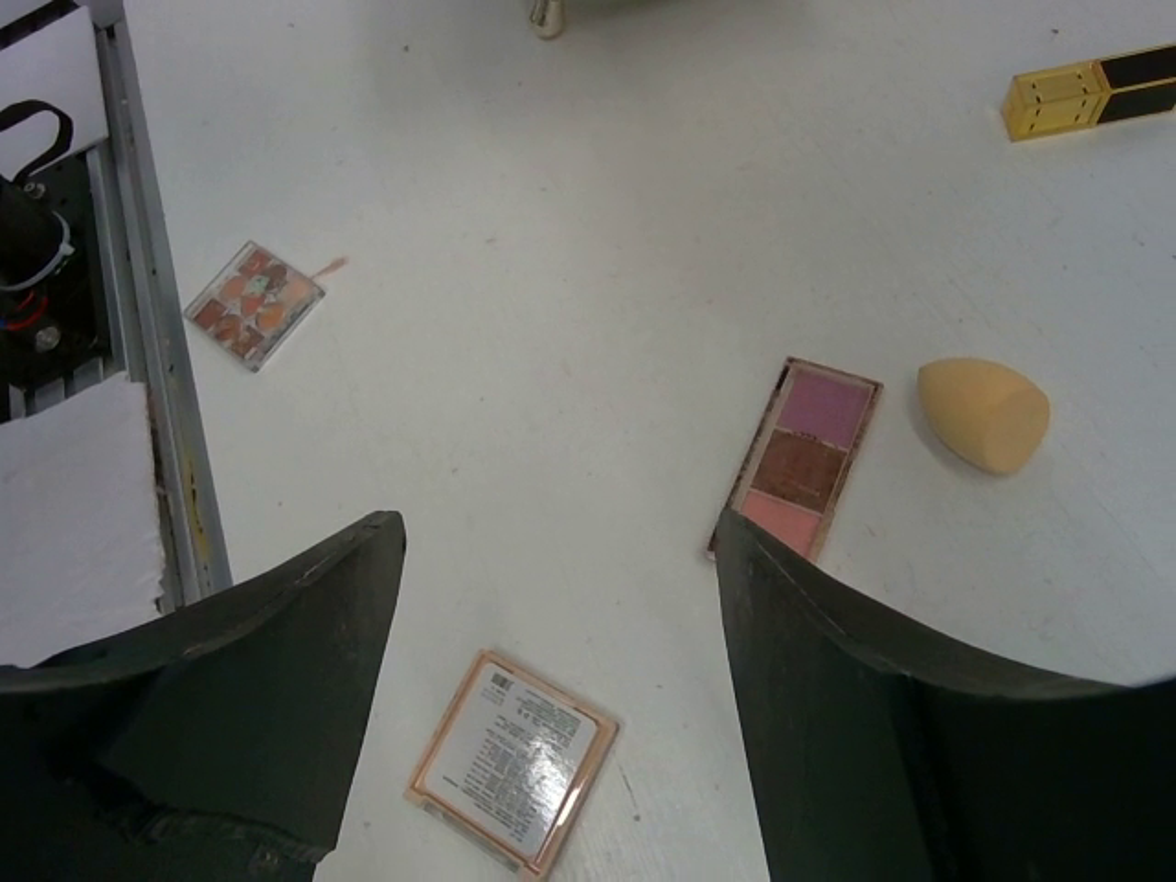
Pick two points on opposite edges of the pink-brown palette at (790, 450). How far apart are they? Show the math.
Actual size ≈ 4.4 cm
Endpoints: (755, 437), (848, 472)
Size in the image = √((848 - 755)² + (472 - 437)²) = 99 px
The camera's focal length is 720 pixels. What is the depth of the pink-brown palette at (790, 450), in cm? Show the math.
Depth = focal length × actual size / size in the image = 720 × 4.4 / 99 = 32.0 cm
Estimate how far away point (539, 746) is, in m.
0.303
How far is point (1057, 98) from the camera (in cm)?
34.9
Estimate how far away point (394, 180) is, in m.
0.464
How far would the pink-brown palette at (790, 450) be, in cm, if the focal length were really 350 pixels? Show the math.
Depth = focal length × actual size / size in the image = 350 × 4.4 / 99 = 15.6 cm
